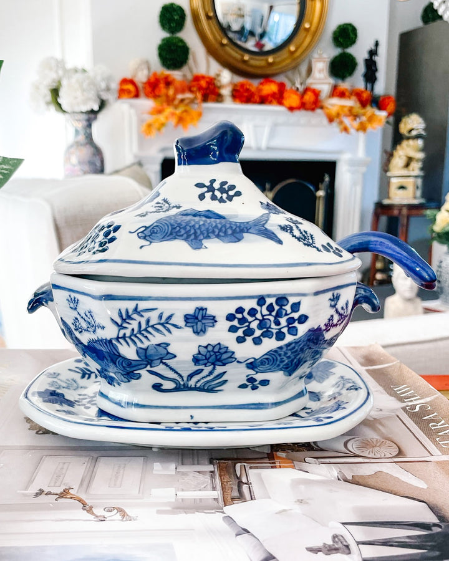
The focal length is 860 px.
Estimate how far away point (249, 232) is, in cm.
54.6
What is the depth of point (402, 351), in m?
0.691
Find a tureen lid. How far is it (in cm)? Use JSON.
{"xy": [206, 225], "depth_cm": 54.5}
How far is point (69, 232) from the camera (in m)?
0.705
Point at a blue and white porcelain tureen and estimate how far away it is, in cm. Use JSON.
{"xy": [209, 293], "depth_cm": 53.7}
